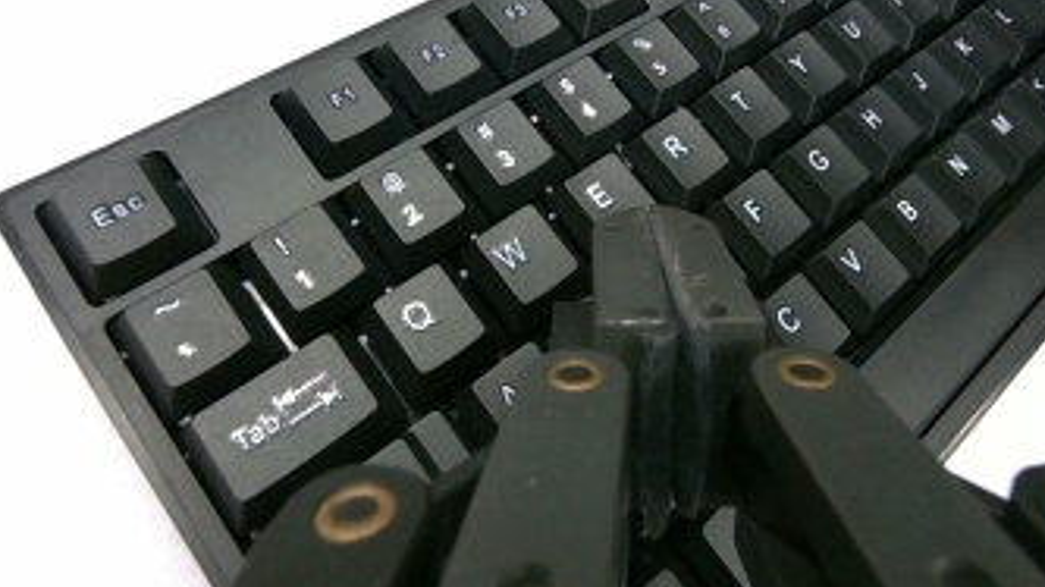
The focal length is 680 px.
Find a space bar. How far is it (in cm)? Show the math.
Pixel: (955, 328)
Edge pixels: (979, 243), (1035, 297)
Size in pixels = sqrt((1035 - 979)**2 + (297 - 243)**2) = 78 px
Real size ~ 1.6 cm
Distance = focal length * real size / size in pixels = 680 * 1.6 / 78 = 13.9 cm
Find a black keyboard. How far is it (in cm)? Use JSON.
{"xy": [889, 51], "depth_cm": 15.3}
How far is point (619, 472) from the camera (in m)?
0.057
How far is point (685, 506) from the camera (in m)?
0.081
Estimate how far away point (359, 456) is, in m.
0.099
